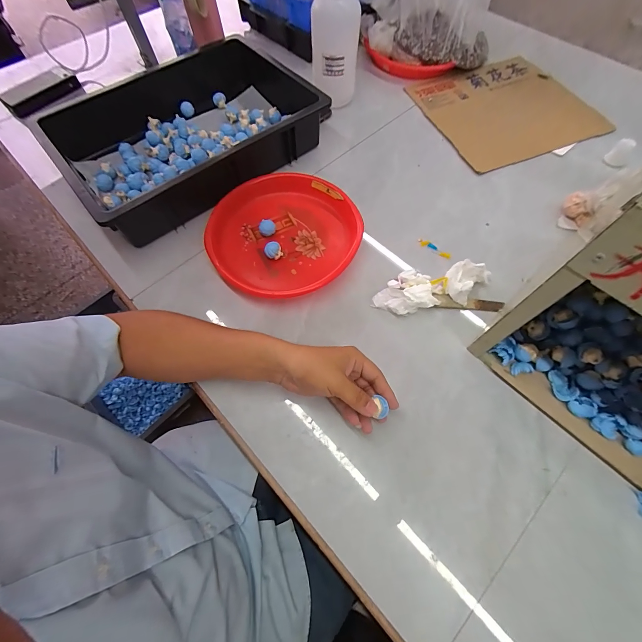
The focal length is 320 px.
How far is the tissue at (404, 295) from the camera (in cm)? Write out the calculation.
Opposite edges: (372, 301), (432, 286)
Physical size ≈ 9.6 cm
Size in pixels = √((432 − 372)² + (301 − 286)²) = 62 px
Depth = focal length × physical size / size in pixels = 320 × 9.6 / 62 = 49.5 cm
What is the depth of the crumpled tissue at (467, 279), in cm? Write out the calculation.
Opposite edges: (450, 297), (484, 263)
Physical size ≈ 7.5 cm
Size in pixels = √((484 − 450)² + (297 − 263)²) = 48 px
Depth = focal length × physical size / size in pixels = 320 × 7.5 / 48 = 50.0 cm
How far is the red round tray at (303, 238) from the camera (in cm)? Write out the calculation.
Opposite edges: (203, 234), (363, 234)
Physical size ≈ 27.3 cm
Size in pixels = 363 − 203 = 160 px
Depth = focal length × physical size / size in pixels = 320 × 27.3 / 160 = 54.6 cm
